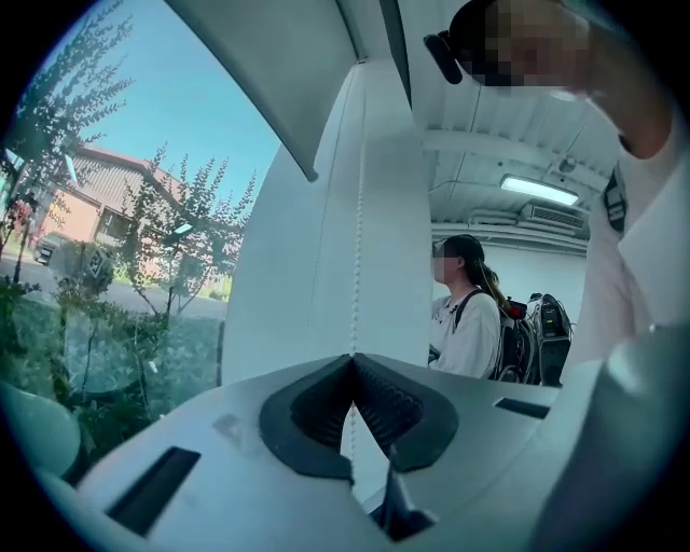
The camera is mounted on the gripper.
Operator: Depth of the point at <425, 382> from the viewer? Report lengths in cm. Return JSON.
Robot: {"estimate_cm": 6}
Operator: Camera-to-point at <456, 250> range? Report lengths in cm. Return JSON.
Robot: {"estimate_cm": 58}
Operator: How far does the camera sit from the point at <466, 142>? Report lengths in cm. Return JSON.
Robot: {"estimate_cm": 94}
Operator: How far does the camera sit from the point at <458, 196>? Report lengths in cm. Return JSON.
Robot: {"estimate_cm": 168}
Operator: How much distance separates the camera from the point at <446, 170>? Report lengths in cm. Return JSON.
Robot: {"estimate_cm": 138}
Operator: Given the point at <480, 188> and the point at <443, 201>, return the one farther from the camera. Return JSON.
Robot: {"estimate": "point at <443, 201>"}
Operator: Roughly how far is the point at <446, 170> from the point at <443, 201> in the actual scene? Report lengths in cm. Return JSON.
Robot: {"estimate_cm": 52}
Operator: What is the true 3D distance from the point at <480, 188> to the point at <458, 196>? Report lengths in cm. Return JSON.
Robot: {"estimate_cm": 29}
